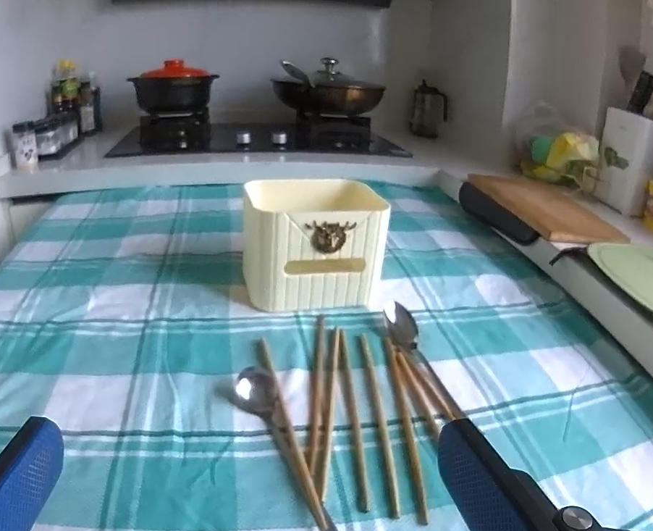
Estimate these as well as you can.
what depth is the spot at pixel 276,508 at Answer: 28.2 cm
From the camera, how far is the spot at pixel 584,219? Answer: 73.7 cm
How much distance separates the camera from the spot at pixel 284,201? Answer: 58.0 cm
From the camera, how far is the spot at pixel 437,103? Answer: 137.7 cm
Work out how far the spot at pixel 367,505 is from the spot at pixel 276,508. Answer: 6.6 cm
distance camera the spot at pixel 367,505 Answer: 29.0 cm
If you stretched a string from the spot at pixel 247,17 straight to the spot at pixel 523,128, how long would it be? Answer: 89.6 cm
